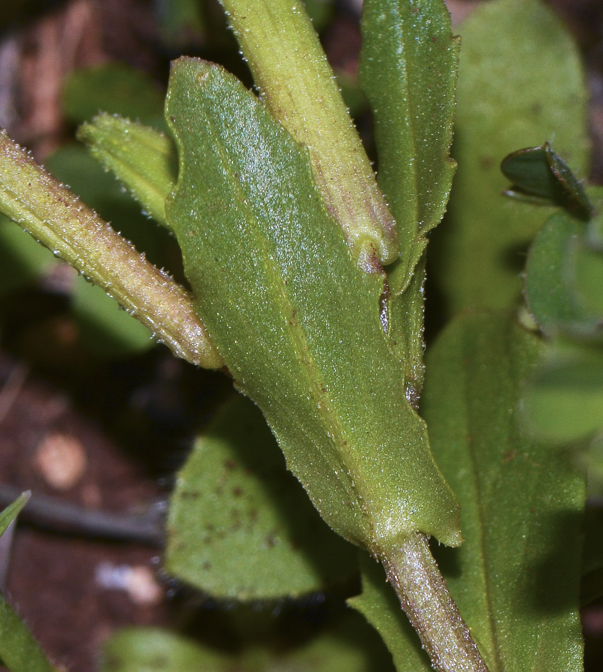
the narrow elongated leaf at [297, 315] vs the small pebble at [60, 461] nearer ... narrow elongated leaf
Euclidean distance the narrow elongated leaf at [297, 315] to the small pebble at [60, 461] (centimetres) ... 4
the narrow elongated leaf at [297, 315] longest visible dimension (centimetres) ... 2
